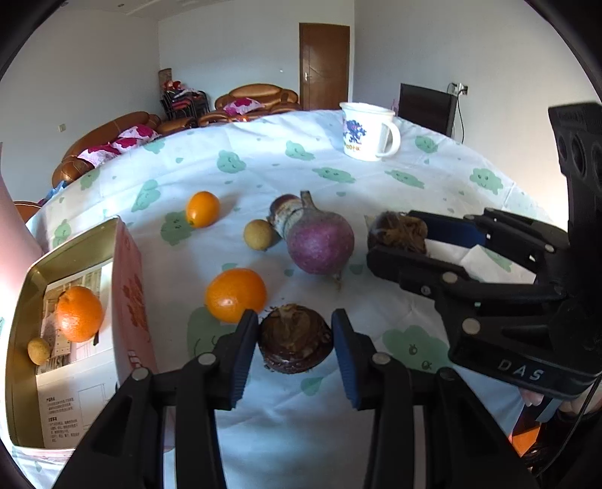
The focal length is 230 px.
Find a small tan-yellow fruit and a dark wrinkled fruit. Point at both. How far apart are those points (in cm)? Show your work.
Small tan-yellow fruit: at (258, 235), depth ≈ 19.0 cm
Dark wrinkled fruit: at (295, 338), depth ≈ 10.7 cm
Offset across the image ≈ 6.6 cm
Depth offset = 19.0 − 10.7 = 8.3 cm
Distance = √(offset across the image² + depth offset²) = √(6.6² + 8.3²) = 10.6 cm
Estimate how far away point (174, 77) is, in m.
2.796
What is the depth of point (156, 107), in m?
2.791
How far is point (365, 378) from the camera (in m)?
0.071
